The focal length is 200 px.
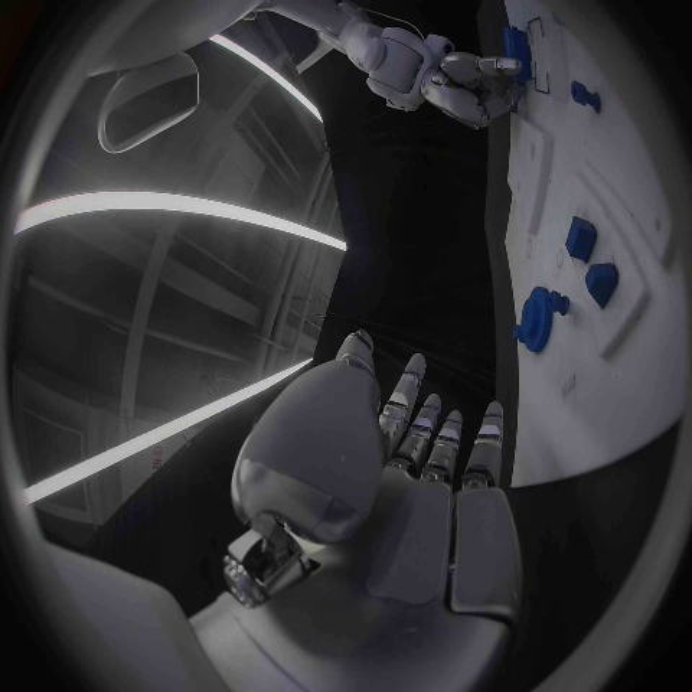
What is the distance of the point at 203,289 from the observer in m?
1.873

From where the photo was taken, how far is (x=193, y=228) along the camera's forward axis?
164.5 cm

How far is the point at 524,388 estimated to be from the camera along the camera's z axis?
17.2cm
